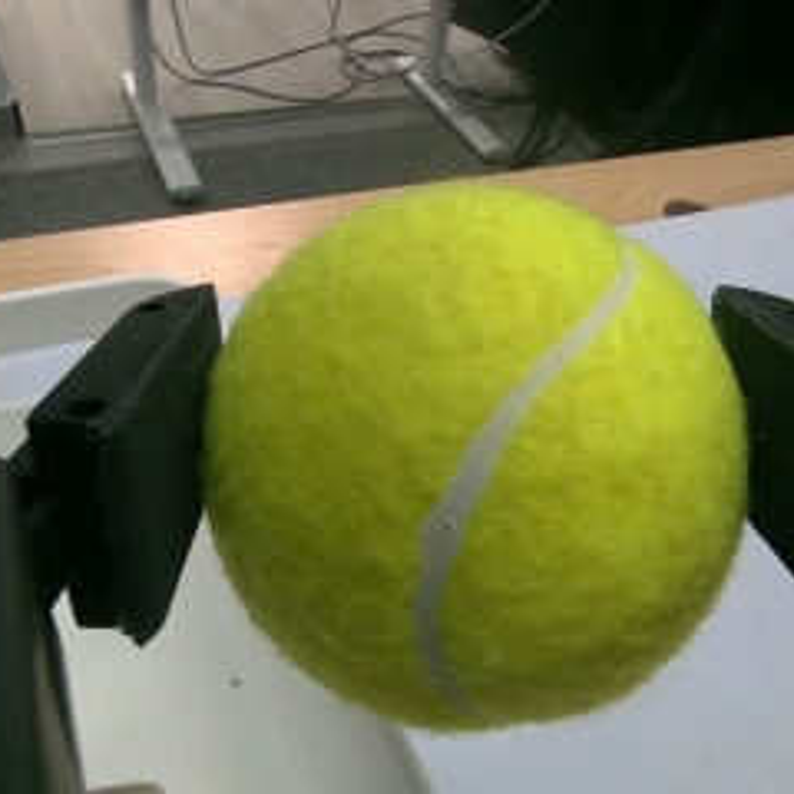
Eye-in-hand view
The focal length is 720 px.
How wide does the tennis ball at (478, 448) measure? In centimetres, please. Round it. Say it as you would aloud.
seven centimetres
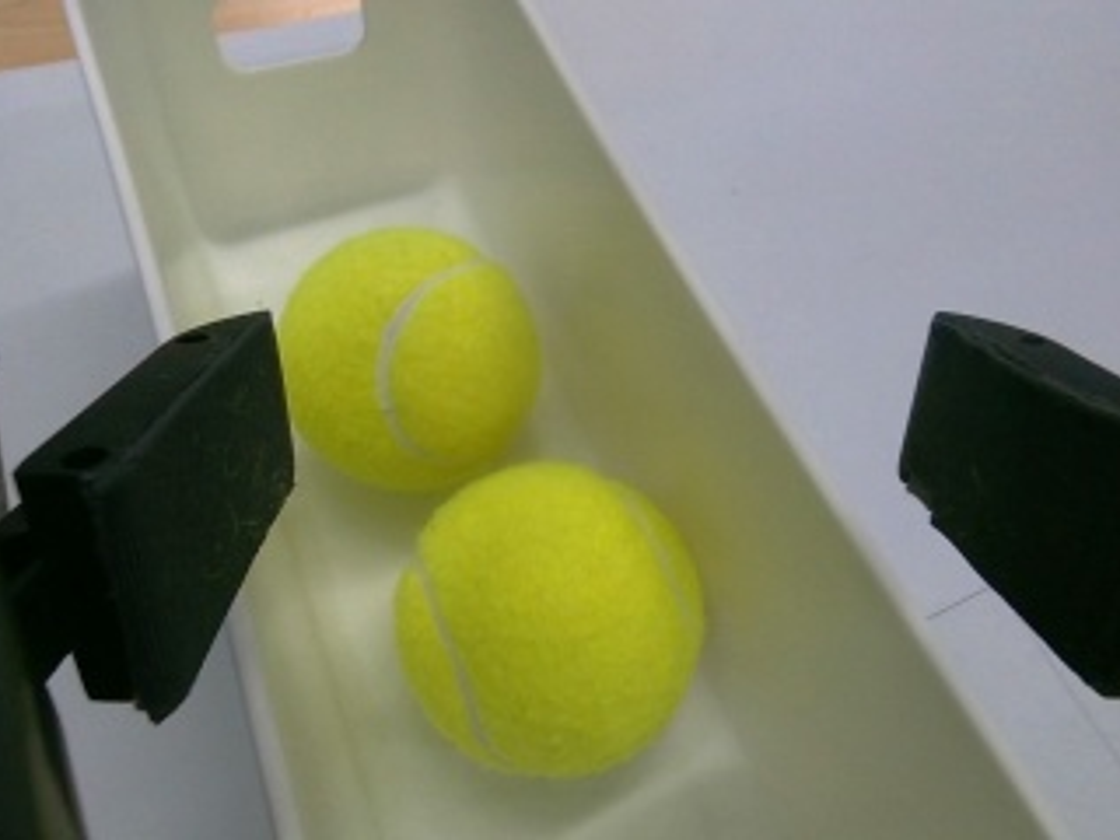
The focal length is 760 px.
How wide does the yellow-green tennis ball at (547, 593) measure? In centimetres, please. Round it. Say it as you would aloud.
seven centimetres
